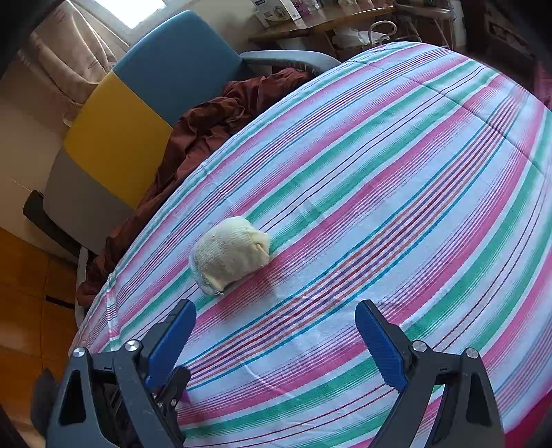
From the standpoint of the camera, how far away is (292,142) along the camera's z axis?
245mm

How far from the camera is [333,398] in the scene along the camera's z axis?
126mm

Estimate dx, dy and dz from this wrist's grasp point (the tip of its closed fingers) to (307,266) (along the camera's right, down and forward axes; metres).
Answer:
(0.027, -0.014, 0.051)

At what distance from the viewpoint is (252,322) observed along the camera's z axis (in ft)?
0.60

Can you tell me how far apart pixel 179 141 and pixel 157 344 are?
465 millimetres

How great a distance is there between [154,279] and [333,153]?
0.29 metres

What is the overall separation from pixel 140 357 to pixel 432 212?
0.21m

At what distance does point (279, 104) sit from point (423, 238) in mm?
291

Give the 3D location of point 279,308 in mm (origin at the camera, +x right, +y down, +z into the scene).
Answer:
(4, 59, 177)

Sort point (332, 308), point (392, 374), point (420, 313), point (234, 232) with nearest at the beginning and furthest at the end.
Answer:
point (392, 374)
point (420, 313)
point (332, 308)
point (234, 232)

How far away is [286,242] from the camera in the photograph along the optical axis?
199 millimetres

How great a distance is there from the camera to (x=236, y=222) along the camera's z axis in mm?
188

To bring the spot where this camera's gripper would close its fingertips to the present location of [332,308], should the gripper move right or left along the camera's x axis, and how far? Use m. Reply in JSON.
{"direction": "right", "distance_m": 0.044}

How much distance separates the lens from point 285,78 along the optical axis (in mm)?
376

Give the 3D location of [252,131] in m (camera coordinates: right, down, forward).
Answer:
(-0.034, -0.168, 0.294)

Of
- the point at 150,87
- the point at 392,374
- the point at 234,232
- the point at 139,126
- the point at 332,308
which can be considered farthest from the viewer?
the point at 139,126

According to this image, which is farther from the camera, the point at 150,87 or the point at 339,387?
the point at 150,87

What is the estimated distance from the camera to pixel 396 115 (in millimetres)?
190

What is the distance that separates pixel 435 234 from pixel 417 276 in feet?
0.13

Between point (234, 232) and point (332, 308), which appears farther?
point (234, 232)

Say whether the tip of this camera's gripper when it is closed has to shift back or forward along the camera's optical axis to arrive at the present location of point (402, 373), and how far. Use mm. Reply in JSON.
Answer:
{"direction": "back", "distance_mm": 72}

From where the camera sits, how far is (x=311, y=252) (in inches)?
7.21

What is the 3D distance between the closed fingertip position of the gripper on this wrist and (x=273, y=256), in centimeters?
7.4

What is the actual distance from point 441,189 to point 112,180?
0.99 metres

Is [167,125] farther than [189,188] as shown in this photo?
Yes

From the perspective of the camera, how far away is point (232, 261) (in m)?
0.18

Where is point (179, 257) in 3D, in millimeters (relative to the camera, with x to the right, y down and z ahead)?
(-128, 22, 264)
